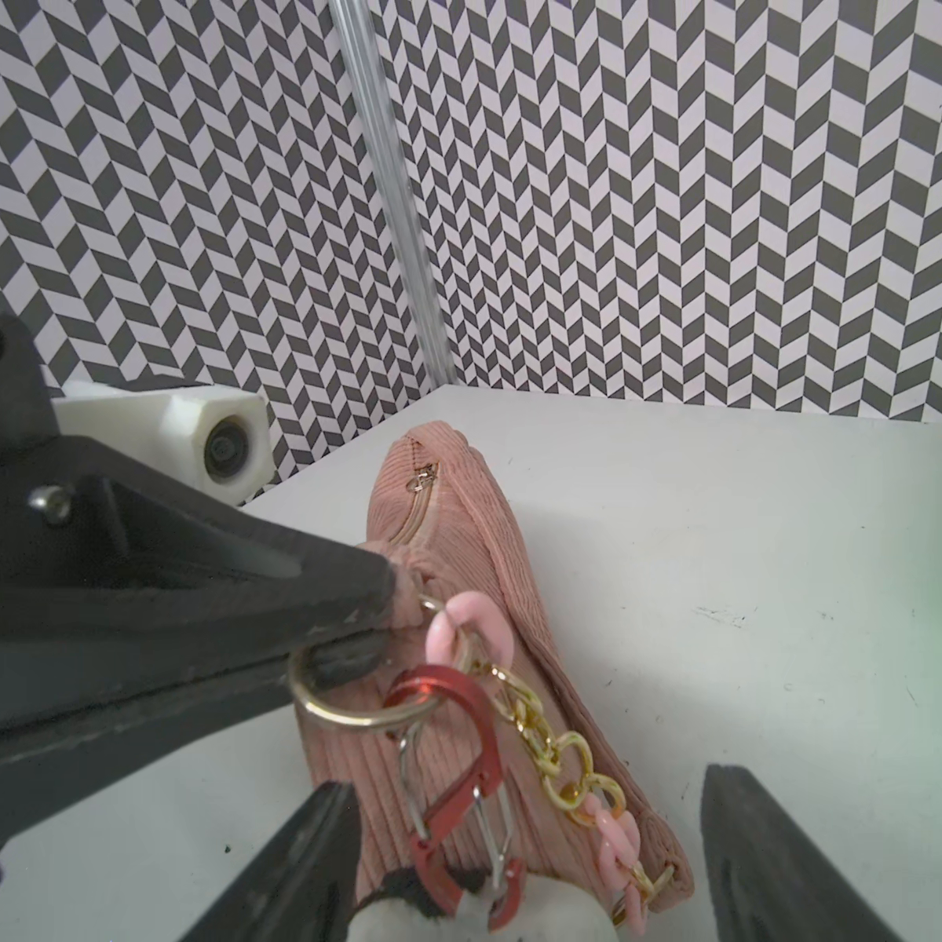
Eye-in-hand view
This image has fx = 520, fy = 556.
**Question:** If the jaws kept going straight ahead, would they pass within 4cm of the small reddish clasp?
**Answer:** yep

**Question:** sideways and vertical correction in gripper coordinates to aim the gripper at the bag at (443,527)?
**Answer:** 2.3cm left / 3.7cm down

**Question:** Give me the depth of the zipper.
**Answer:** around 26.8cm

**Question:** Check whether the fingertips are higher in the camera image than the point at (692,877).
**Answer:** yep

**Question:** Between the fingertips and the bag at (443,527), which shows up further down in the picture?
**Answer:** the fingertips

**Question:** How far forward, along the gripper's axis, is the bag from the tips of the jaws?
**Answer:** around 15.0cm

